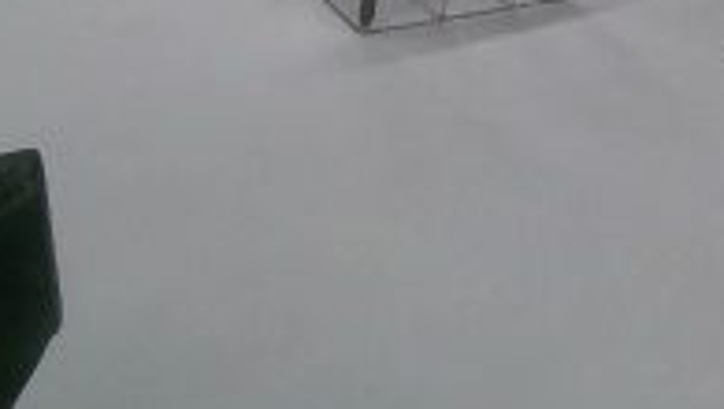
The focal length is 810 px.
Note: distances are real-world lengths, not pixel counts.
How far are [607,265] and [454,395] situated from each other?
7.5 centimetres

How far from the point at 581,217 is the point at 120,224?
0.490 ft

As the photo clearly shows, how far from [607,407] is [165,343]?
11.6 cm

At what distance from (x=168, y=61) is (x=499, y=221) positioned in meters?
0.147

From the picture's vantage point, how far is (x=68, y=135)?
27.6 centimetres

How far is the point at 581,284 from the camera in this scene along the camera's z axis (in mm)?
250

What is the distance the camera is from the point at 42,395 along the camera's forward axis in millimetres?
199

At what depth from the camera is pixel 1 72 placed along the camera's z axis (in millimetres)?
301

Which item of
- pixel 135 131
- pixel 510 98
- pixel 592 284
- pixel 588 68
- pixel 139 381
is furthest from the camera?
pixel 588 68

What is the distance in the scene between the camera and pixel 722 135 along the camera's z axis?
32.2cm

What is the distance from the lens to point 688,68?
36.2 cm

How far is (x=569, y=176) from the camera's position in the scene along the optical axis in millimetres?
290

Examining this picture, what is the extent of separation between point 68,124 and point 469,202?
142 mm

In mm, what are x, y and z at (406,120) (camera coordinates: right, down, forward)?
(17, -32, 305)

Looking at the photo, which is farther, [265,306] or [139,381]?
[265,306]

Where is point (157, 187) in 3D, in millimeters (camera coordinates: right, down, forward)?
(-66, -6, 261)

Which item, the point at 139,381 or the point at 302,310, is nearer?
the point at 139,381

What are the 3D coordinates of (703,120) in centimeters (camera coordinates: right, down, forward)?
(13.9, -3.4, 32.8)

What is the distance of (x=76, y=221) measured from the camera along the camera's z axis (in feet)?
0.804

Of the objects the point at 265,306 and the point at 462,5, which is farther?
the point at 462,5

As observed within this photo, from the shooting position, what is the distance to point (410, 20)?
357 mm

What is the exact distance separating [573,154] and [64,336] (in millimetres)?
187

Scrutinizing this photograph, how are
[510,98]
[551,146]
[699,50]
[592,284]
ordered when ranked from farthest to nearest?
[699,50], [510,98], [551,146], [592,284]
